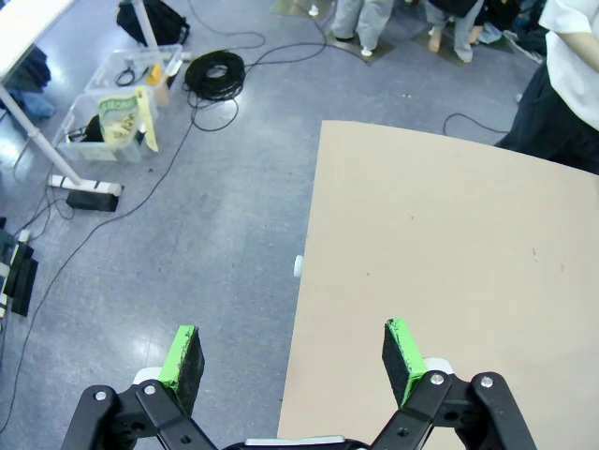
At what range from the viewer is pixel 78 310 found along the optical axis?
4.359 feet

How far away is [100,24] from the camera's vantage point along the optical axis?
2272mm

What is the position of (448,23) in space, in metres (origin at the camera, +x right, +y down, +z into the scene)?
(1.076, -1.476, 1.959)

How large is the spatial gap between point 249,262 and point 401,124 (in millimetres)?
1017

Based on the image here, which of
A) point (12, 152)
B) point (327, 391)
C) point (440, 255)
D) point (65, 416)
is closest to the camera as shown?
point (327, 391)

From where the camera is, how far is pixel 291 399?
1.097 ft

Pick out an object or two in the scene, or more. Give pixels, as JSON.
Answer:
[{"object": "cable coil", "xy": [216, 68]}]

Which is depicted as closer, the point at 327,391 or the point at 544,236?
the point at 327,391

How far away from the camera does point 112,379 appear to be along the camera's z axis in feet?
3.963

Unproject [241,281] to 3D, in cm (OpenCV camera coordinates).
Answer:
(-23.5, 21.0, 134.9)

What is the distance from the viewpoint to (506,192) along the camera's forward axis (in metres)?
0.433

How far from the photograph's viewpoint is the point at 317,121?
5.395 ft

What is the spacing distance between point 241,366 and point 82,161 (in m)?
1.432

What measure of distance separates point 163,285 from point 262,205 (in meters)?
0.553

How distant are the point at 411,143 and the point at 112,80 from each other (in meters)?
2.208

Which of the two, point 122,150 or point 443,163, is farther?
point 122,150

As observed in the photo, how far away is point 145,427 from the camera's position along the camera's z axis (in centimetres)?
8.8

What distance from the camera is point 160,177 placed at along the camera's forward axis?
61.69 inches
